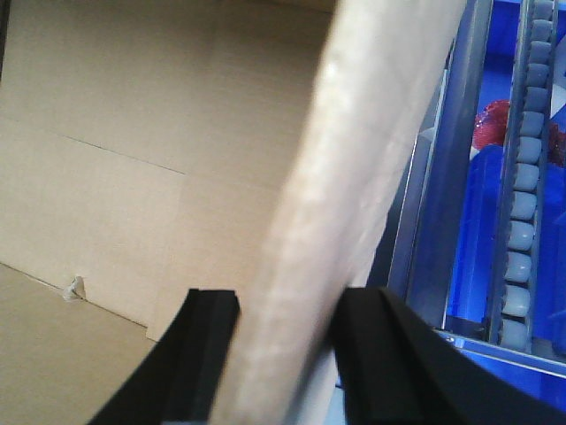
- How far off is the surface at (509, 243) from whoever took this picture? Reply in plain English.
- The surface at (509, 243) lies at roughly 471 millimetres from the camera.
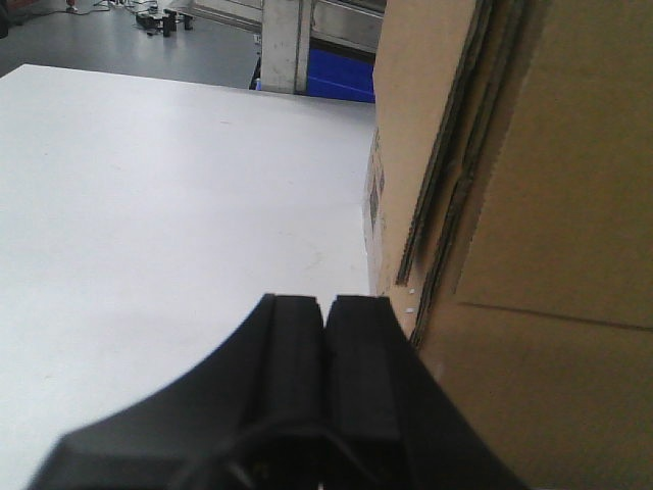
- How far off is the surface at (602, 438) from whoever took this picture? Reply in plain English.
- The surface at (602, 438) lies at roughly 222 millimetres from the camera.
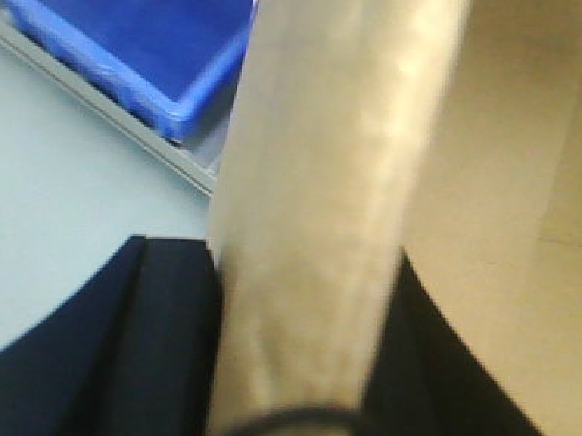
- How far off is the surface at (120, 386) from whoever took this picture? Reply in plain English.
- The surface at (120, 386) lies at roughly 81 millimetres from the camera.
